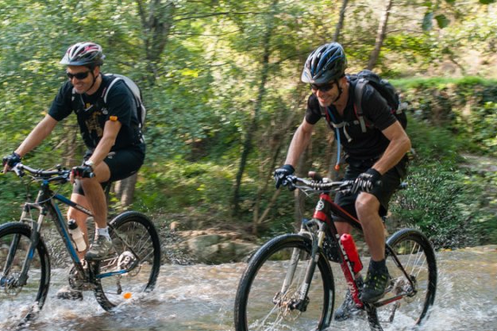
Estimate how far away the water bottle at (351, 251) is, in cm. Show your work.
Endpoints: (343, 234), (360, 271)
Real size ≈ 30.9 cm
Size in the image = √((360 − 343)² + (271 − 234)²) = 41 px
Focal length ≈ 660 px
Distance from the camera = focal length × real size ÷ size in the image = 660 × 30.9 ÷ 41 = 497.4 cm
